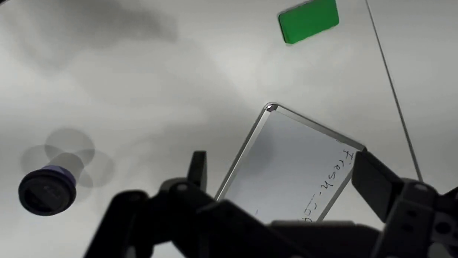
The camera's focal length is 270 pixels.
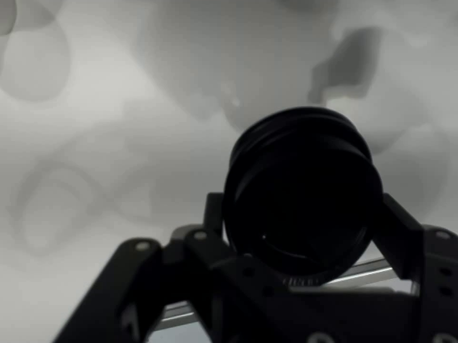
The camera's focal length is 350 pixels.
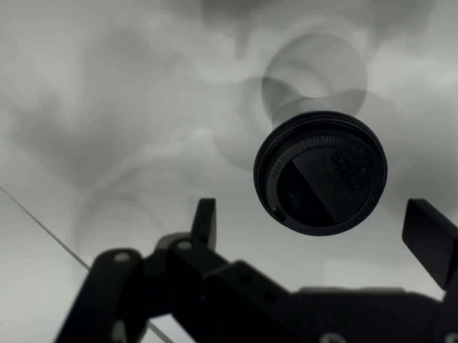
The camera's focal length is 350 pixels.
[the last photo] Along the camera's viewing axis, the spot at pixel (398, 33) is 25.4 cm out.
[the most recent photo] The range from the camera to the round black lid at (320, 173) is 19.9 cm.
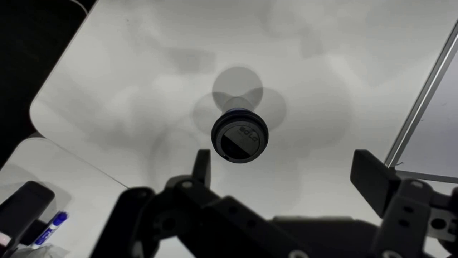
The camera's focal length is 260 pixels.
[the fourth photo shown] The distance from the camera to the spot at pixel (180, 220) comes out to 11.6 cm.
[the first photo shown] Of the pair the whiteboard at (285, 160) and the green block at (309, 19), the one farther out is the whiteboard.
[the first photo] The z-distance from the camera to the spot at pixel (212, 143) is 55.8 cm.
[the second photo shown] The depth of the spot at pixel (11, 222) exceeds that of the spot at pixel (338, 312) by 25.6 cm.
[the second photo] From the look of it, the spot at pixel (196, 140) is 28.1 cm from the camera.
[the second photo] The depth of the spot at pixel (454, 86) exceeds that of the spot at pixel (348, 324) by 15.6 cm.
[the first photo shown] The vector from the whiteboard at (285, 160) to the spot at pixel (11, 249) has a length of 59.4 cm.
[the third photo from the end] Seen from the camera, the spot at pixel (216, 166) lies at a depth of 28.9 cm.
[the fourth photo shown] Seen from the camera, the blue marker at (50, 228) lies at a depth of 51.7 cm.
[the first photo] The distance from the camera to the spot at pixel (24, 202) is 42.3 cm.
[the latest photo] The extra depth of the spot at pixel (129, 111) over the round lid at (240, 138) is 8.0 cm.
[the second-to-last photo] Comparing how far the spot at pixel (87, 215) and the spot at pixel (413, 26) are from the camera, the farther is the spot at pixel (87, 215).
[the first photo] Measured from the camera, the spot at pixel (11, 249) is 55.0 cm away.
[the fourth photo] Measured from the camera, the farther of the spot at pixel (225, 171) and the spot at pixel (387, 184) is the spot at pixel (225, 171).
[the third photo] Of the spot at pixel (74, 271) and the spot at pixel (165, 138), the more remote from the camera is the spot at pixel (74, 271).
